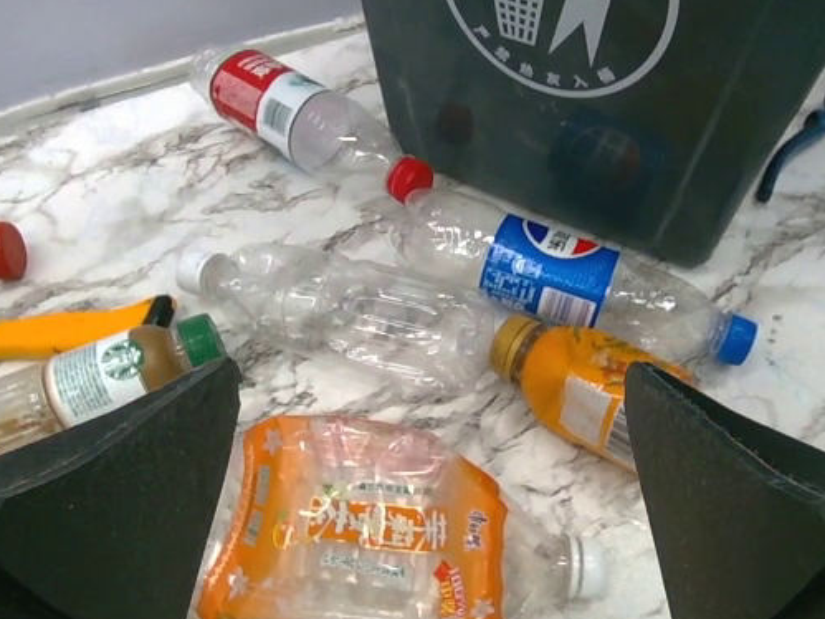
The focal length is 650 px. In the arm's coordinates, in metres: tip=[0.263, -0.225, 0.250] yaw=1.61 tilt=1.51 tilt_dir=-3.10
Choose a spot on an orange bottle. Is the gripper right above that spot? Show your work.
Orange bottle: pixel (571, 369)
Where the gripper would land: (452, 578)
Offset right in the image ~ 0.064 m
Offset up in the image ~ 0.105 m
Image right, in the arm's axes = (cos(yaw), sin(yaw)) = (cos(1.61), sin(1.61)) = (-0.039, 0.999)
Image up, in the arm's axes = (-sin(yaw), cos(yaw)) = (-0.999, -0.039)
Move = offset right * image right + offset up * image up = 0.064 * (-0.039, 0.999) + 0.105 * (-0.999, -0.039) = (-0.107, 0.060) m
Target = tip + move = (0.263, -0.225) + (-0.107, 0.060) = (0.156, -0.165) m
Length of the move = sqrt((-0.107)**2 + 0.060**2) = 0.123 m
Lined up (within 0.02 m)? 0.123 >= 0.02, so no
